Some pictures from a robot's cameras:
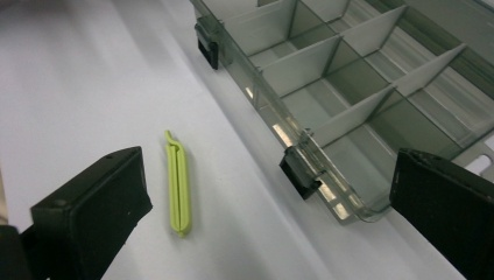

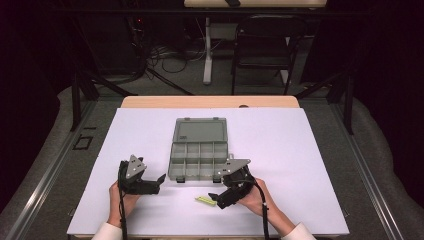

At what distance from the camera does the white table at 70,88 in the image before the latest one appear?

Around 19.4 cm.

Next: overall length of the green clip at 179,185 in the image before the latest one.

5.9 cm.

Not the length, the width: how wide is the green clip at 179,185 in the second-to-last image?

Approximately 1.2 cm.

